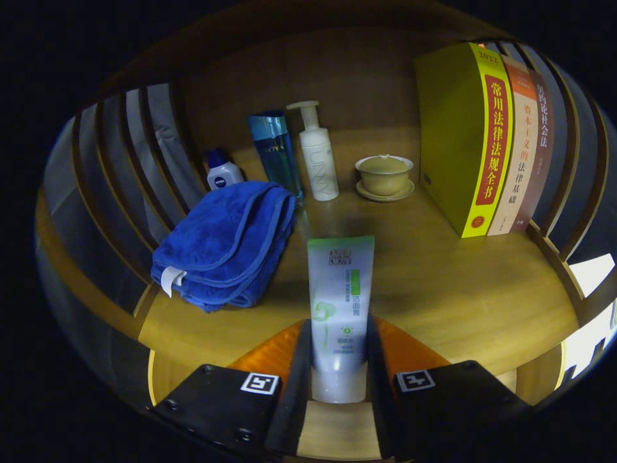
excess range of the dark blue cap at (x=216, y=158) relative to the thick yellow book at (x=465, y=135) ... 191 mm
camera depth of pixel (x=232, y=293) ... 192 mm
3D dist pixel (x=330, y=110) to the thick yellow book at (x=465, y=135) ... 223 mm
pixel (x=266, y=193) observed depth ... 264 mm
pixel (x=272, y=197) or pixel (x=322, y=366) in front ... pixel (x=322, y=366)
